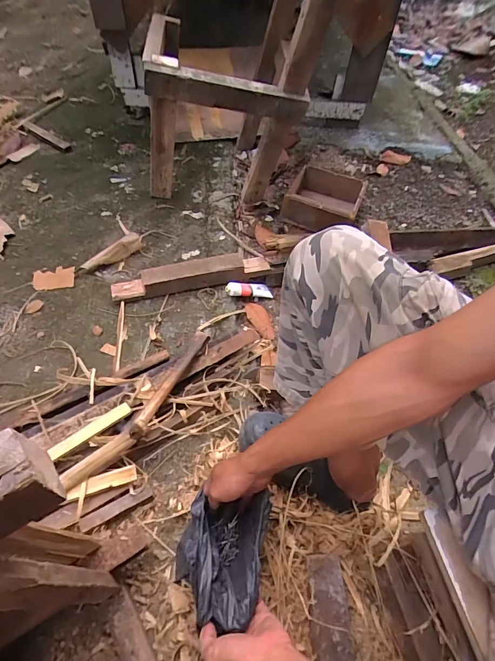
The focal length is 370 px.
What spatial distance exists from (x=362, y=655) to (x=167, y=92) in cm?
116.0

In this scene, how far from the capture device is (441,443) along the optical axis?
0.399 metres

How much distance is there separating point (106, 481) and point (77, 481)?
0.149 ft

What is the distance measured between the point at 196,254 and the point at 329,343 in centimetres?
68.8

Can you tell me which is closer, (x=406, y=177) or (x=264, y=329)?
(x=264, y=329)

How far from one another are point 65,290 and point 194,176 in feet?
1.921

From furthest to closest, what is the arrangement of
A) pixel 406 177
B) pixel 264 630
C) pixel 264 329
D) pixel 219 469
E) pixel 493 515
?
pixel 406 177 > pixel 264 329 > pixel 219 469 > pixel 264 630 > pixel 493 515

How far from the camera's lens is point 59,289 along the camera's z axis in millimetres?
912

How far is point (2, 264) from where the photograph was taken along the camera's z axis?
93.3 centimetres

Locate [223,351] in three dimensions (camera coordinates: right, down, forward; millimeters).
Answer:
(-50, 44, 782)

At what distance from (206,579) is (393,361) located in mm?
380

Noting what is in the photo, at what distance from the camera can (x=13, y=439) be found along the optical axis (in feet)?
0.745

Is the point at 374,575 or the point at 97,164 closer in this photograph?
the point at 374,575

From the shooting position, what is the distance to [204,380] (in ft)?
2.520

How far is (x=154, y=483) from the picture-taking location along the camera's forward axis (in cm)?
67.3

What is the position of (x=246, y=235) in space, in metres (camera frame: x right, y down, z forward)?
(-0.004, -0.297, 1.157)

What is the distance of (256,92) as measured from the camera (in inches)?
34.84

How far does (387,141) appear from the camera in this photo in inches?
64.91

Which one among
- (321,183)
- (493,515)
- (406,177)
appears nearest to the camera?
(493,515)

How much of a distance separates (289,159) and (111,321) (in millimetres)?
997

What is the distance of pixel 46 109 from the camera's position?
132.8 cm

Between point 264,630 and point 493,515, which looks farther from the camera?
point 264,630

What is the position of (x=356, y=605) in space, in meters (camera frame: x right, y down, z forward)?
(0.183, 0.459, 0.622)
